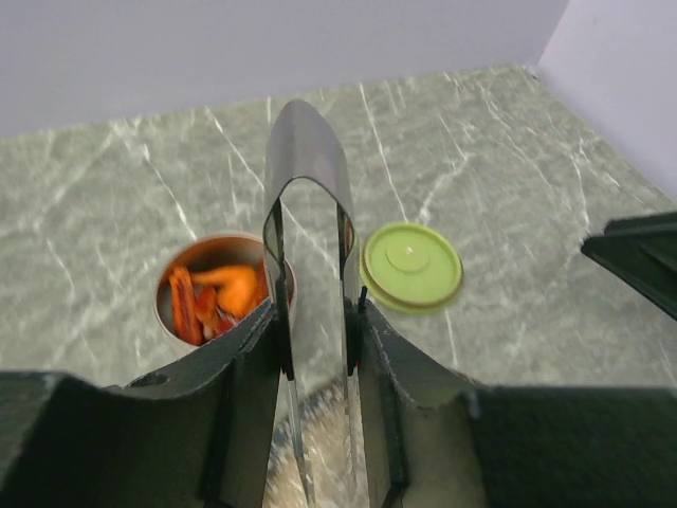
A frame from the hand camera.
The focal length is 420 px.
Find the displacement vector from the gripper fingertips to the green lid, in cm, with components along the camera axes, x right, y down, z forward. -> (8.4, -0.9, 29.3)
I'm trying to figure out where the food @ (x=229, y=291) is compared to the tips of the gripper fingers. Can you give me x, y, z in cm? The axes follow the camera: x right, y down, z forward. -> (-9.1, 1.3, 22.0)
